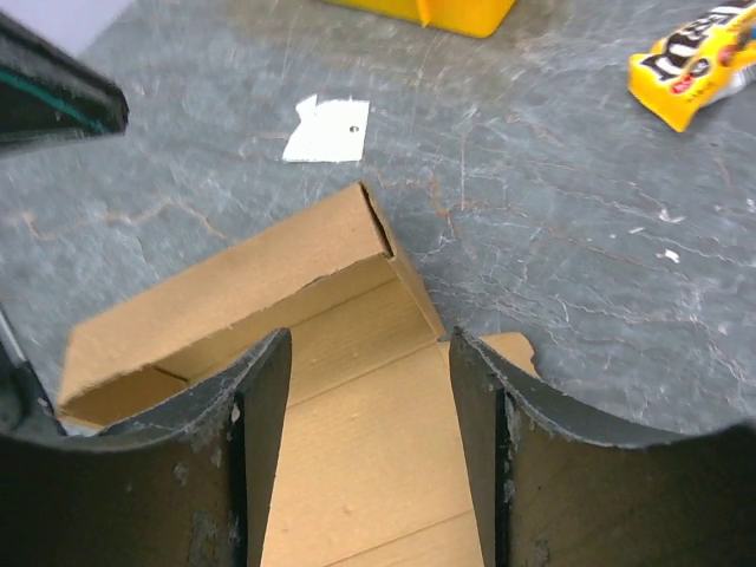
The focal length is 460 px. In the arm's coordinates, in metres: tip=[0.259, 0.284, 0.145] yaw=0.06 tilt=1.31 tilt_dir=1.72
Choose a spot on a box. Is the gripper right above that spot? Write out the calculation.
Box: at (371, 490)
Spot straight below the gripper: (440, 402)
Offset right in the image ≈ -0.041 m
Offset up in the image ≈ -0.047 m
Image right, in the arm's axes = (cos(yaw), sin(yaw)) = (cos(0.06), sin(0.06)) = (0.998, 0.060)
Image up, in the arm's axes = (-sin(yaw), cos(yaw)) = (-0.060, 0.998)
Move = offset right * image right + offset up * image up = -0.041 * (0.998, 0.060) + (-0.047) * (-0.060, 0.998) = (-0.038, -0.049) m
New position = tip + move = (0.259, 0.284) + (-0.038, -0.049) = (0.221, 0.235) m
Length of the move = sqrt((-0.038)^2 + (-0.049)^2) = 0.062 m
Lined up (within 0.02 m)? 0.062 >= 0.02, so no
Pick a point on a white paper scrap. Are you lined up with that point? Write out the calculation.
White paper scrap: at (328, 135)
Spot straight below the gripper: (440, 402)
Offset right in the image ≈ -0.072 m
Offset up in the image ≈ 0.206 m
Image right, in the arm's axes = (cos(yaw), sin(yaw)) = (cos(0.06), sin(0.06)) = (0.998, 0.060)
Image up, in the arm's axes = (-sin(yaw), cos(yaw)) = (-0.060, 0.998)
Move = offset right * image right + offset up * image up = -0.072 * (0.998, 0.060) + 0.206 * (-0.060, 0.998) = (-0.084, 0.201) m
New position = tip + move = (0.259, 0.284) + (-0.084, 0.201) = (0.175, 0.485) m
Length of the move = sqrt((-0.084)^2 + 0.201^2) = 0.218 m
Lined up (within 0.02 m)? 0.218 >= 0.02, so no
